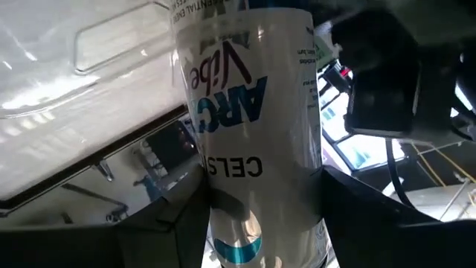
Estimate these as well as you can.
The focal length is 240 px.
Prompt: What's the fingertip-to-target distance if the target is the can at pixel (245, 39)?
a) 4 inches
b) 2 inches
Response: b

